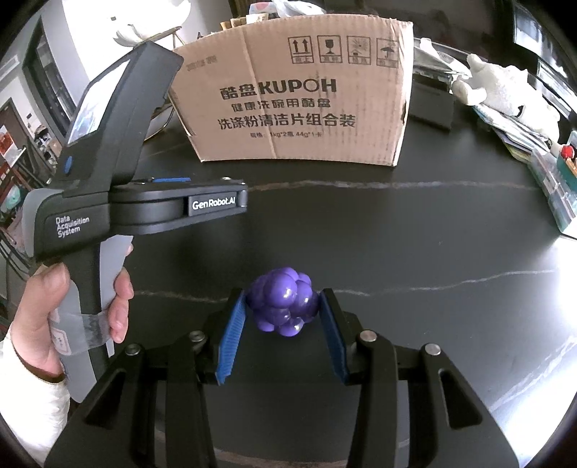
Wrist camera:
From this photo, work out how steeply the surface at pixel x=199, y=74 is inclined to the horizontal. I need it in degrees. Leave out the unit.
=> 88
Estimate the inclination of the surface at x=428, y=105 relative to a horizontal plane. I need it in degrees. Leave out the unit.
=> 36
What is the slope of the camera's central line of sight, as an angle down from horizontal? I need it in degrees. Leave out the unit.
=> 55
